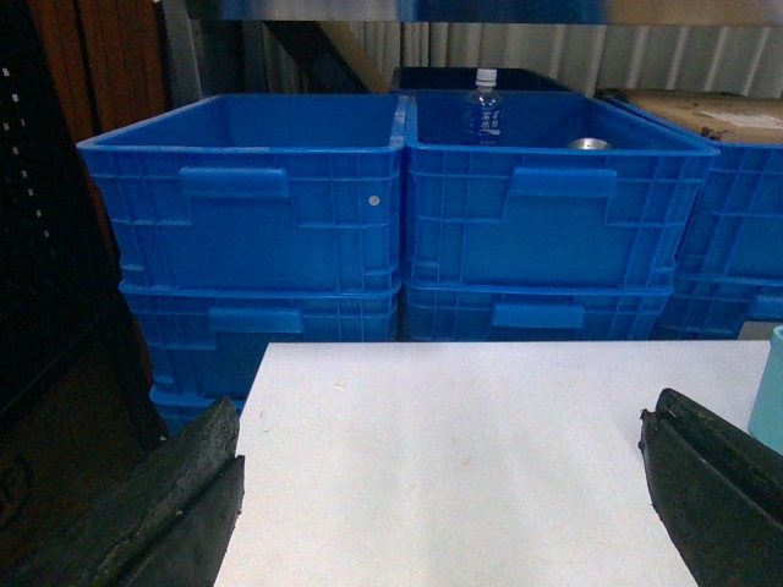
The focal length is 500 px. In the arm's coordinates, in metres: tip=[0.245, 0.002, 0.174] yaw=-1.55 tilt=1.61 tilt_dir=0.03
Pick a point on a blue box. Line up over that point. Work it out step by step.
Blue box: pixel (233, 192)
Spot straight below the gripper: below the image
Error right in the image ≈ -0.166 m
Error up in the image ≈ 0.383 m
Image right, in the arm's axes = (cos(yaw), sin(yaw)) = (cos(-1.55), sin(-1.55)) = (0.021, -1.000)
Image up, in the arm's axes = (-sin(yaw), cos(yaw)) = (1.000, 0.021)
Move = error right · image right + error up · image up = -0.166 · (0.021, -1.000) + 0.383 · (1.000, 0.021) = (0.380, 0.174) m
Target = tip + move = (0.245, 0.002) + (0.380, 0.174) = (0.625, 0.176) m
Distance to move = √(0.380² + 0.174²) = 0.418 m
Lined up already (within 0.02 m)? 0.418 ≥ 0.02, so no
